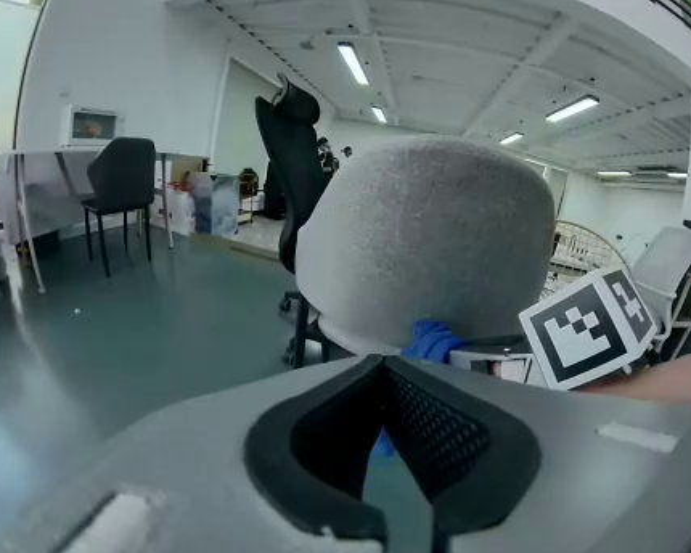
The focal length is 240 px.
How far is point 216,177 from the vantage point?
8.528 ft

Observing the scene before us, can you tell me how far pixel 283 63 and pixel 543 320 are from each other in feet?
16.609

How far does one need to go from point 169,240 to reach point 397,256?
6.882ft

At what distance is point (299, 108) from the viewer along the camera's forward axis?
0.914 m

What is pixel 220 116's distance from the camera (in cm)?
288.4

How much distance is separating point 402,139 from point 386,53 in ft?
12.353

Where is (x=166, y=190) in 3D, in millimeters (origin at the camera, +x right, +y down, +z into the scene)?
(-1409, -615, 1624)

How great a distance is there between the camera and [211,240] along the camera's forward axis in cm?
227.0

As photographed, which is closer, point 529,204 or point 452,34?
point 529,204

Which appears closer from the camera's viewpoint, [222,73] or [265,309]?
[265,309]

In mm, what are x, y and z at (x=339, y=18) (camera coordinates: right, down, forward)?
(-167, -2874, 1857)

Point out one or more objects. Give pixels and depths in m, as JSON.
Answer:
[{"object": "black office chair", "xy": [285, 163], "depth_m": 0.814}, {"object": "cloth", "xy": [433, 339], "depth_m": 0.260}]

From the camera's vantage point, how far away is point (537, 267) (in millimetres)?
250

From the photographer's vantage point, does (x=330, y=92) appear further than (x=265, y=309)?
Yes

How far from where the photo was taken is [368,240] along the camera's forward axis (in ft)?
0.878

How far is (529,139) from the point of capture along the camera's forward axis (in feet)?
12.418

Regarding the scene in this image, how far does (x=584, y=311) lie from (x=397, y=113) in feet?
19.035

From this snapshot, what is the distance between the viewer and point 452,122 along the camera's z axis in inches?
175.45
